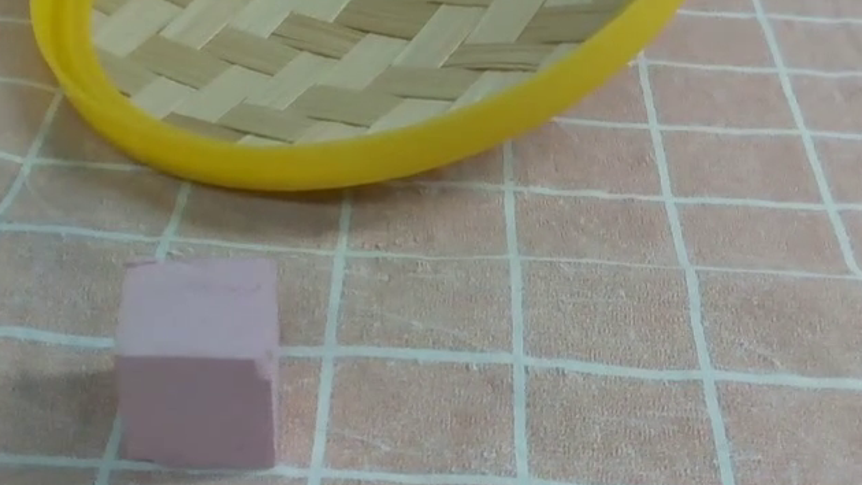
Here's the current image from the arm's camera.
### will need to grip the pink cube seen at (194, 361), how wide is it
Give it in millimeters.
34

